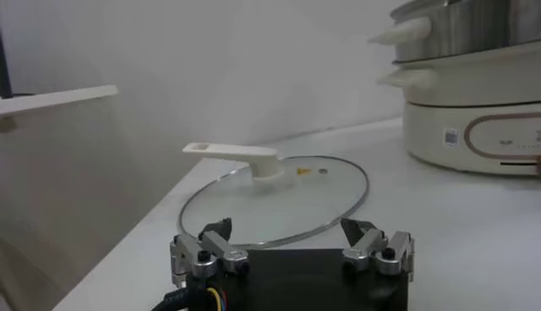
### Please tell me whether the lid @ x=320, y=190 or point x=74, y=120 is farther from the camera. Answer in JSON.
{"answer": "point x=74, y=120"}

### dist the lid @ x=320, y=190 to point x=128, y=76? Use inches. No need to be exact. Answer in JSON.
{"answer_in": 24}

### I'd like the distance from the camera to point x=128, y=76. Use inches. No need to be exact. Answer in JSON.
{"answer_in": 29}

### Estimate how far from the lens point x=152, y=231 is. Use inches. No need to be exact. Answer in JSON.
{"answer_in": 16}

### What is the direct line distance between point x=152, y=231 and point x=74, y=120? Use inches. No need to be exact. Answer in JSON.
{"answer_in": 23}

